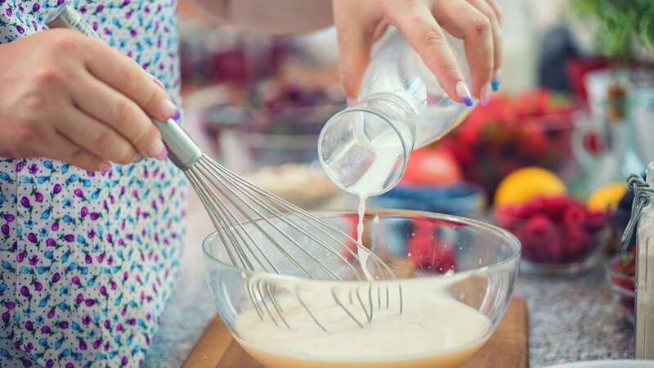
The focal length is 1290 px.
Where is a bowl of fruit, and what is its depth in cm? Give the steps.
Pixel: (517, 137)
Opposite edges: (440, 144), (577, 123)
Size in pixels = √((577 - 440)² + (144 - 123)²) = 139 px
Physical size ≈ 15.5 cm
Depth = focal length · physical size / size in pixels = 1290 · 15.5 / 139 = 143.8 cm
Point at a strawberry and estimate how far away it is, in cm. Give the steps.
Pixel: (429, 249)
Opposite edges: (414, 220), (445, 272)
Size in pixels = √((445 - 414)² + (272 - 220)²) = 61 px
Physical size ≈ 4.7 cm
Depth = focal length · physical size / size in pixels = 1290 · 4.7 / 61 = 99.4 cm
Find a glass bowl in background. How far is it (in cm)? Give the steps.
Pixel: (271, 133)
Opposite edges: (197, 91), (338, 192)
Size in pixels = √((338 - 197)² + (192 - 91)²) = 173 px
Physical size ≈ 20.2 cm
Depth = focal length · physical size / size in pixels = 1290 · 20.2 / 173 = 150.6 cm
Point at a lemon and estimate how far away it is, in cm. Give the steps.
Pixel: (528, 186)
Opposite edges: (495, 192), (562, 181)
Size in pixels = √((562 - 495)² + (192 - 181)²) = 68 px
Physical size ≈ 7.1 cm
Depth = focal length · physical size / size in pixels = 1290 · 7.1 / 68 = 134.7 cm
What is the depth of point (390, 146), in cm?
95.4
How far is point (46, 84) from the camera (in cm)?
79.5
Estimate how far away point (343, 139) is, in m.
0.96
